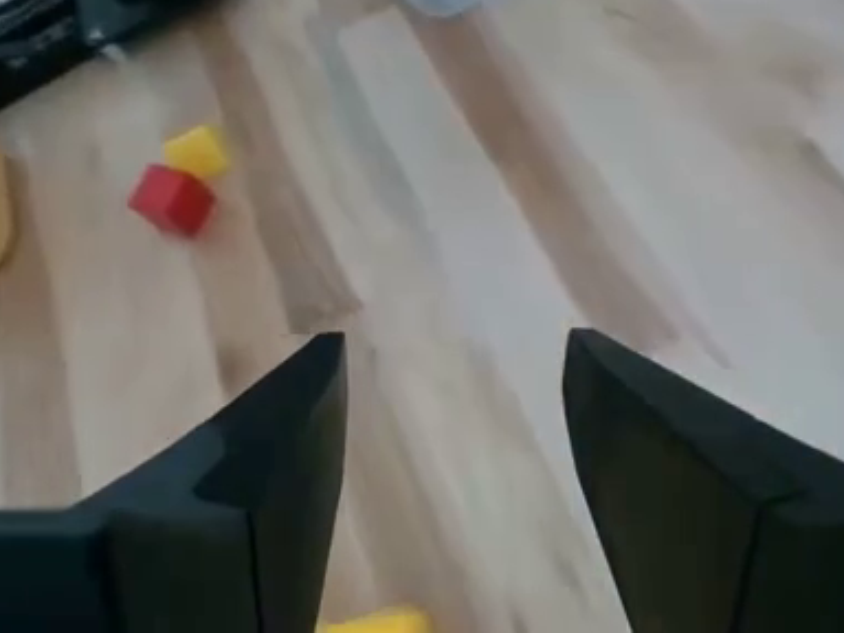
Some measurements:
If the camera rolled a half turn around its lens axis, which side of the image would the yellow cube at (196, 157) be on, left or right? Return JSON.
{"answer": "right"}

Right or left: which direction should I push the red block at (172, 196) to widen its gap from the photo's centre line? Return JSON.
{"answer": "left"}

